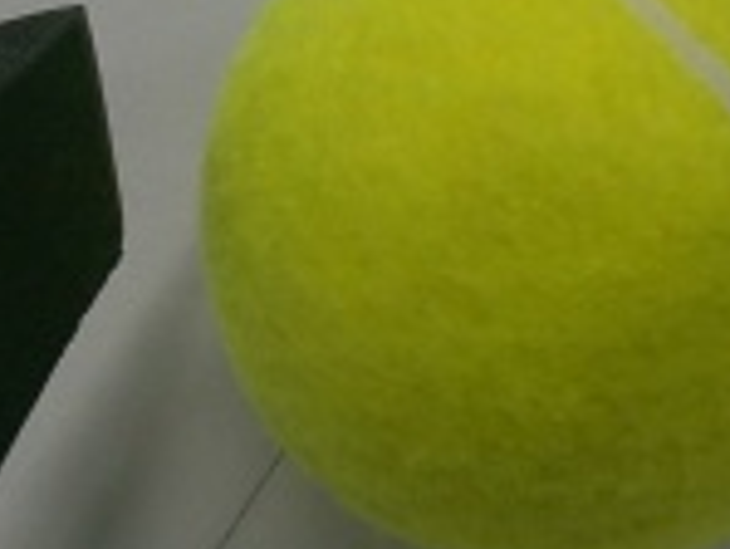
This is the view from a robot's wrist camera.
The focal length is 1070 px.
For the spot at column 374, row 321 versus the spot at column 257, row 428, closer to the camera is the spot at column 374, row 321.
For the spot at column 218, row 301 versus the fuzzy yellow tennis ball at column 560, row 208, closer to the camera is the fuzzy yellow tennis ball at column 560, row 208.
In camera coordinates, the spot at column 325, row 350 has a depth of 3.1 in.
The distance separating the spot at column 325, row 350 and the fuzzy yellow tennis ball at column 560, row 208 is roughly 0.8 in.
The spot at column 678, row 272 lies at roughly 2.7 in from the camera.
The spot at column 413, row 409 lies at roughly 3.0 in from the camera.
